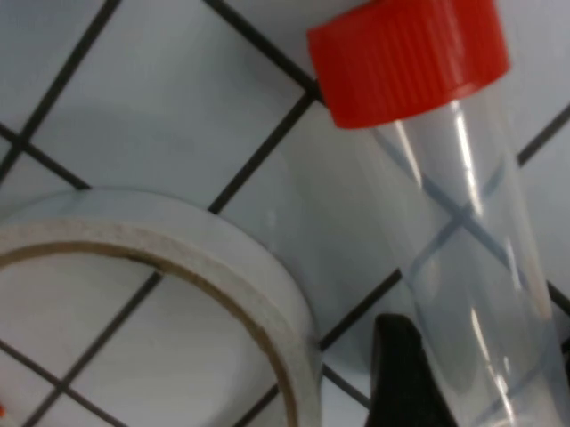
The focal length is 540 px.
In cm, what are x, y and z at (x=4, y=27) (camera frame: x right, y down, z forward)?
(-6.1, -4.1, 11.7)

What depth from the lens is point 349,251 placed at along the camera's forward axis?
0.13m

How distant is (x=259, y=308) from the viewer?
10.7 centimetres

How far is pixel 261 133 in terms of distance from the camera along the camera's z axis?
11.8 cm

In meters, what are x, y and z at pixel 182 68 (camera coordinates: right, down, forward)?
(-0.023, -0.032, 0.116)

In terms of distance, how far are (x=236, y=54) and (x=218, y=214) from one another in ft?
0.12

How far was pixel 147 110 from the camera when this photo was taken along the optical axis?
118 mm

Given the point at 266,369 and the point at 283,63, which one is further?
the point at 266,369

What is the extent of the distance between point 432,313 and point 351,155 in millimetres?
39

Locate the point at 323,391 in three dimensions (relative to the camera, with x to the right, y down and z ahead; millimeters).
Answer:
(9, 44, 138)

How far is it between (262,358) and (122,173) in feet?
0.19

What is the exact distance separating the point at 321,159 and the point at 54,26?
64mm

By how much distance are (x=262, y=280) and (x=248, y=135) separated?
32 millimetres

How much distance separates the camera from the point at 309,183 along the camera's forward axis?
0.12m

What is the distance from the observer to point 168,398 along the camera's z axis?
144mm

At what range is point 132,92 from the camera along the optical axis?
11.7cm

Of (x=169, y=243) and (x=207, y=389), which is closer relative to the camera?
(x=169, y=243)

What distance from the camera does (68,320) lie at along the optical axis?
141 mm

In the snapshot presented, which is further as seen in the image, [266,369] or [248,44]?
[266,369]

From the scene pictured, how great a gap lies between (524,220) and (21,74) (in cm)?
11.2

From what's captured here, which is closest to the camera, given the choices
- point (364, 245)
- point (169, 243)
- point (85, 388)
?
point (169, 243)

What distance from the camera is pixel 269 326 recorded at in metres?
0.11

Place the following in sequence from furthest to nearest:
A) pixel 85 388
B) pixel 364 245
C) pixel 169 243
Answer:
pixel 85 388
pixel 364 245
pixel 169 243
